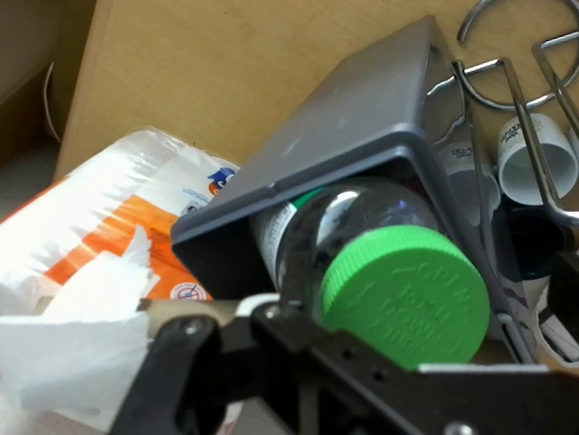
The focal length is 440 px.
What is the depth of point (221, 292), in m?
0.248
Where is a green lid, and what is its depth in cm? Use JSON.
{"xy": [403, 287], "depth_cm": 14.9}
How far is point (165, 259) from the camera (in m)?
0.475
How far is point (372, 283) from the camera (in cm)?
14.7
